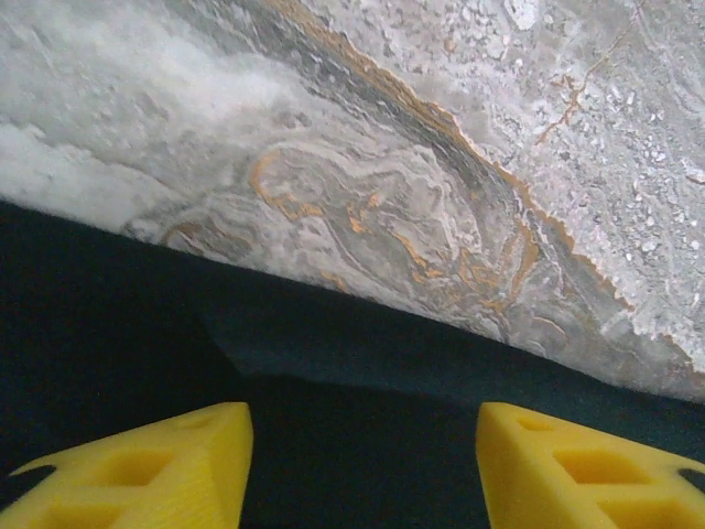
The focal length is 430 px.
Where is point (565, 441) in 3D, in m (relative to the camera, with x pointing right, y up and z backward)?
(0.035, -0.029, -0.071)

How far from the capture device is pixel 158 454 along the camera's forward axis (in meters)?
0.07

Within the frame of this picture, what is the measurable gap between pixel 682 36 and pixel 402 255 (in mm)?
110

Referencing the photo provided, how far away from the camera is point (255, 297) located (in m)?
0.09

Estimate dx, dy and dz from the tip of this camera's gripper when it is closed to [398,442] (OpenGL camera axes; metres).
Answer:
(0.009, -0.009, -0.013)

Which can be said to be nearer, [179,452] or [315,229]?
[179,452]

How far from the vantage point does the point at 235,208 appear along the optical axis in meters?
0.09

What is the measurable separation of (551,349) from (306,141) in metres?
0.09

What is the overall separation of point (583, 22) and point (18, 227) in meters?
0.14

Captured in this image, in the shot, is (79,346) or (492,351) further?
(492,351)

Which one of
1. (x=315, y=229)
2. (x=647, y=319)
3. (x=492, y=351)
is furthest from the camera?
(x=647, y=319)

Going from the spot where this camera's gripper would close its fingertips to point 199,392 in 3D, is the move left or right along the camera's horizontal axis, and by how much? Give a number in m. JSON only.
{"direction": "left", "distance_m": 0.033}

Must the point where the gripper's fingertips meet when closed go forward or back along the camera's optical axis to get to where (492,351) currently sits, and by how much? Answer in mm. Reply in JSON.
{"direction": "forward", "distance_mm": 24}

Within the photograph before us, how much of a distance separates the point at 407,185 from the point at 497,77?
0.119 ft

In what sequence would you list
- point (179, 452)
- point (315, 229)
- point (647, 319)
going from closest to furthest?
1. point (179, 452)
2. point (315, 229)
3. point (647, 319)

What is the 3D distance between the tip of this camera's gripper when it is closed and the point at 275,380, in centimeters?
2.1

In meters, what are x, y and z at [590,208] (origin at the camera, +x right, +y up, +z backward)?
(0.067, 0.016, -0.124)

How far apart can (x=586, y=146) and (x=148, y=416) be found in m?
0.13

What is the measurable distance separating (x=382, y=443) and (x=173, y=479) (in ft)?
0.18

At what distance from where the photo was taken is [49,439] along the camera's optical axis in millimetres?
78

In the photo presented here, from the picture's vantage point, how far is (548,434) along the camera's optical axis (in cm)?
7.3

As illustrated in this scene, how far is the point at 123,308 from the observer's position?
7.9 centimetres

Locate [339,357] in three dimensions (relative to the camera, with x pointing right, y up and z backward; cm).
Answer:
(-0.4, -2.1, -9.6)

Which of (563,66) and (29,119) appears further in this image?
(563,66)

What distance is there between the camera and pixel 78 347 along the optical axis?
0.254 feet

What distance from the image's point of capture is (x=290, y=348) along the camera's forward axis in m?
0.09

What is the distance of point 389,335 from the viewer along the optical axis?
0.334ft
